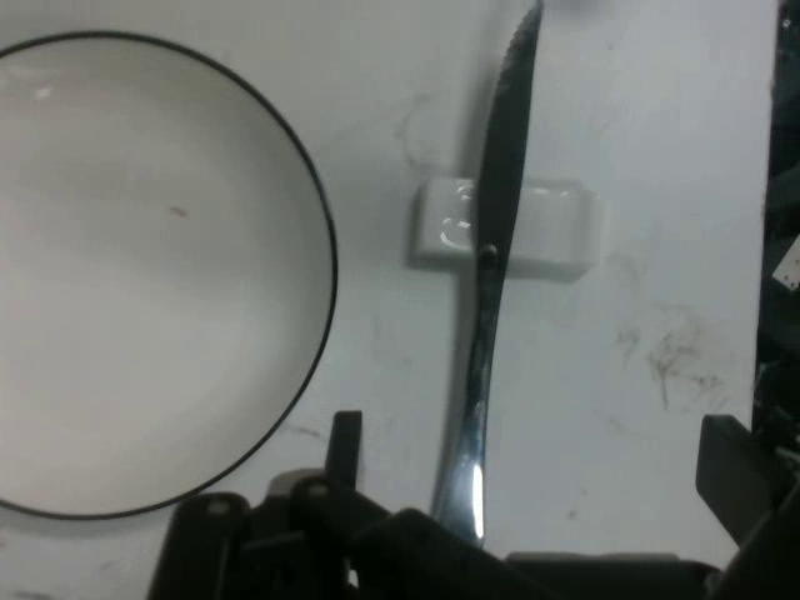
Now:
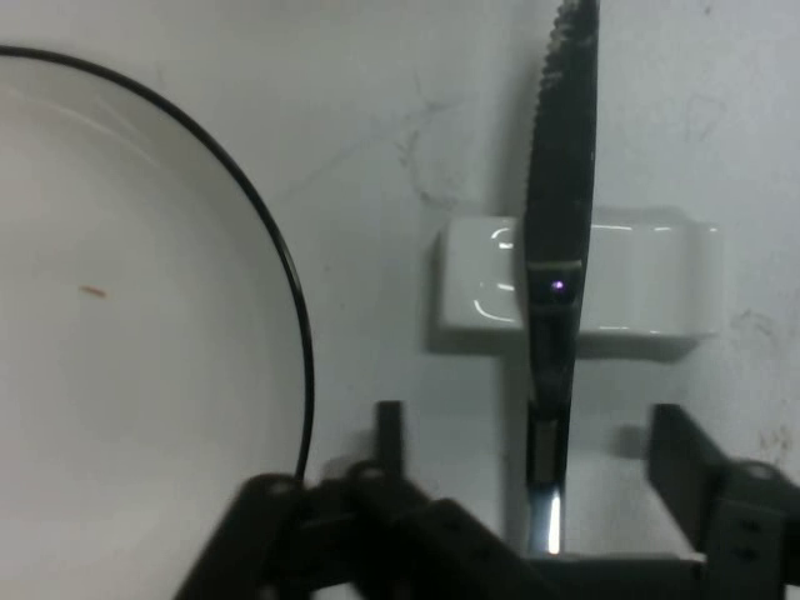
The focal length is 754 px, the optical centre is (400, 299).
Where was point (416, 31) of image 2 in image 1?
[411, 43]
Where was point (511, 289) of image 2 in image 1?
[467, 227]
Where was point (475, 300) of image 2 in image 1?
[442, 234]
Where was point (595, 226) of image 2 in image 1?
[523, 189]
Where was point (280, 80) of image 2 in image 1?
[313, 70]
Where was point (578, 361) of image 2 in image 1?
[506, 279]
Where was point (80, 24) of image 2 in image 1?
[168, 15]
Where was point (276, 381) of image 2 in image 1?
[304, 281]
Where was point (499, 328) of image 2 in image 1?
[457, 253]
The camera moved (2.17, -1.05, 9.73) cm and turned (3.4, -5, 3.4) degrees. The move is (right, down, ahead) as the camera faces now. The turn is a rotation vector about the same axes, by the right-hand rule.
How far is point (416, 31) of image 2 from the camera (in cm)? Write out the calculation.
Same point in image 1: (411, 43)
Lens distortion: small
Without the rotation = (411, 43) rotated by (-3.4, 5, -3.4) degrees = (463, 89)
Shift in y = 89 - 31 = 58 px
Pixels from centre = 89 - 299 = -210 px
Depth = (focal length * move down - pixels from centre * move ahead) / shift = (754 * (-1.05) - (-210) * 9.73) / 58 = (-791.7 - (-2043.3)) / 58 = 1251.6 / 58 = 21.6 cm
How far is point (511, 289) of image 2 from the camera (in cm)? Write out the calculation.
Same point in image 1: (467, 227)
Lens distortion: small
Without the rotation = (467, 227) rotated by (-3.4, 5, -3.4) degrees = (530, 266)
Shift in y = 266 - 289 = -23 px
Pixels from centre = 266 - 299 = -33 px
Depth = (focal length * move down - pixels from centre * move ahead) / shift = (754 * (-1.05) - (-33) * 9.73) / (-23) = (-791.7 - (-321.09)) / (-23) = -470.61 / (-23) = 20.5 cm
